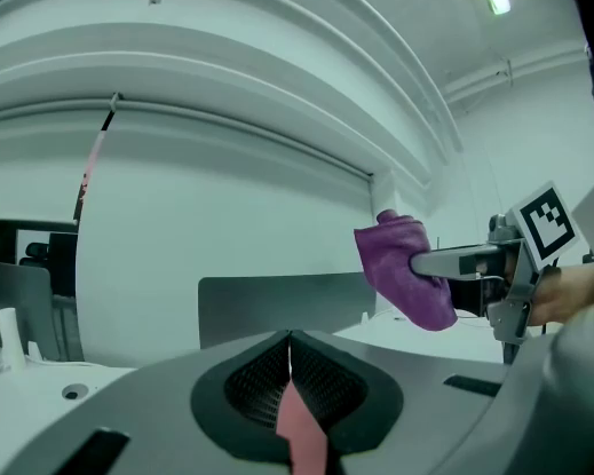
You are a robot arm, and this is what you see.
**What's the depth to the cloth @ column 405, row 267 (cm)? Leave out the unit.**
19

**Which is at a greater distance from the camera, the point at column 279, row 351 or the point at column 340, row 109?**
point at column 340, row 109

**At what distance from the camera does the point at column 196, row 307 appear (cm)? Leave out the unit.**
59

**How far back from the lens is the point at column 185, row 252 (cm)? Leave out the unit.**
60

